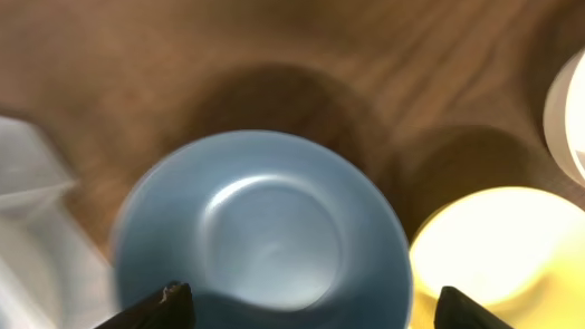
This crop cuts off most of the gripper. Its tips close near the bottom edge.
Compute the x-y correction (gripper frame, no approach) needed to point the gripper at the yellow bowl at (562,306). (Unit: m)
Right by 0.157 m, then down by 0.092 m
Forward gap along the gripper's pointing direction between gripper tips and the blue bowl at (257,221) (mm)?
140 mm
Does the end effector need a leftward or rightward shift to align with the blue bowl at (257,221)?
Left
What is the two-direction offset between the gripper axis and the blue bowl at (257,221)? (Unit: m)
Left by 0.036 m, then down by 0.056 m
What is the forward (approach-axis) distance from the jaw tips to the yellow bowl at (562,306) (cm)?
10.0 cm
